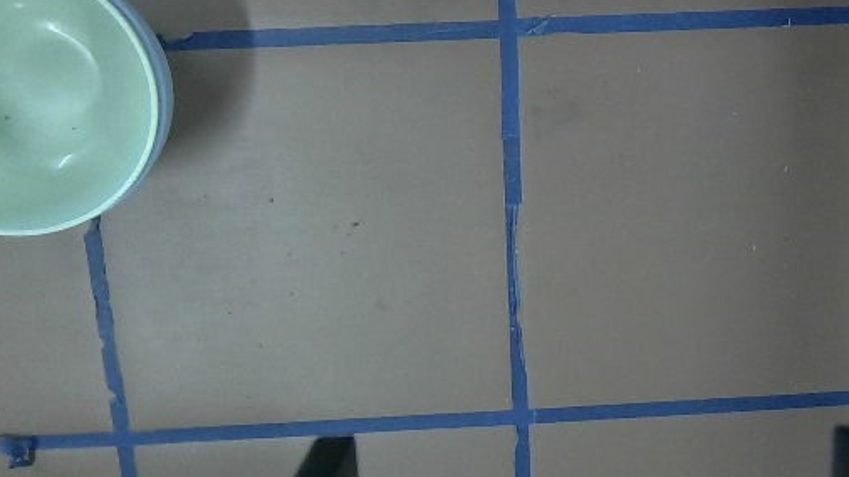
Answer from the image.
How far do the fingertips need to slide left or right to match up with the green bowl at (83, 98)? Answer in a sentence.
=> It's 259 millimetres left.
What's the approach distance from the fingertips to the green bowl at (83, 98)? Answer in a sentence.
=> It's 275 millimetres.
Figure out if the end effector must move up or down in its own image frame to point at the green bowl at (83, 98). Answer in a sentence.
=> Move up in the image.
